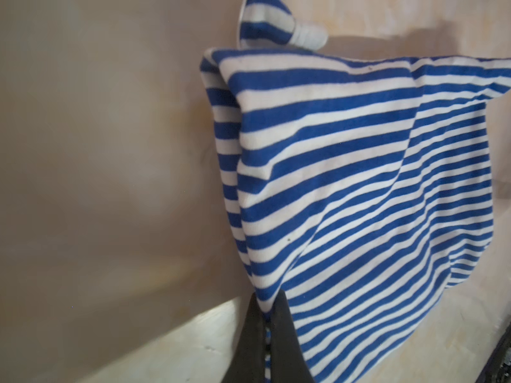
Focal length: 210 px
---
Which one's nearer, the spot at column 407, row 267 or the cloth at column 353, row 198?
the cloth at column 353, row 198

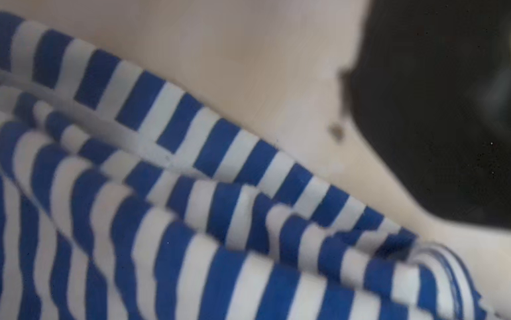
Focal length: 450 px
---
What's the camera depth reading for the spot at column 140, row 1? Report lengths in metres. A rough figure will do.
0.12 m

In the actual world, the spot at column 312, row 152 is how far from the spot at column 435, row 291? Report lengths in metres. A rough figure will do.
0.04 m

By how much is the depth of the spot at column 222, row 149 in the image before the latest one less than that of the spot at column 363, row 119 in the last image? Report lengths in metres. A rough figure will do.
0.03 m

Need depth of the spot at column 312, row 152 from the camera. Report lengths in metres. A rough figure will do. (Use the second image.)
0.11 m

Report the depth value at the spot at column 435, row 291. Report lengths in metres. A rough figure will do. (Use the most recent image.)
0.08 m

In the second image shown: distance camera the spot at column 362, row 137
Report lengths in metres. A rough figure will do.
0.10 m

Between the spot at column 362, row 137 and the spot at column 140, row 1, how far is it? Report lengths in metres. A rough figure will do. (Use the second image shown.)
0.06 m

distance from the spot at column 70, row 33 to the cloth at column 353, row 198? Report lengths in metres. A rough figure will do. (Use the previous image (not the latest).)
0.12 m

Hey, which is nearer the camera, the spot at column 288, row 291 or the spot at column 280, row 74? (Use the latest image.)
the spot at column 288, row 291

